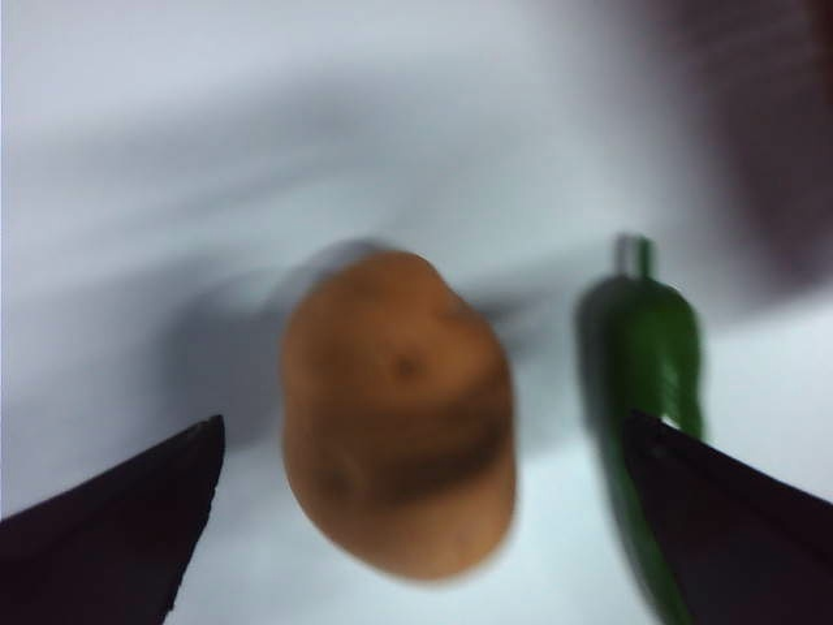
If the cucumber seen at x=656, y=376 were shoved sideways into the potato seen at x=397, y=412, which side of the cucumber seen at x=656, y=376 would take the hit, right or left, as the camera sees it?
Left.
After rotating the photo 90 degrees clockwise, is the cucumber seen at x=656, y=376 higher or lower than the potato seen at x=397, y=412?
Lower.
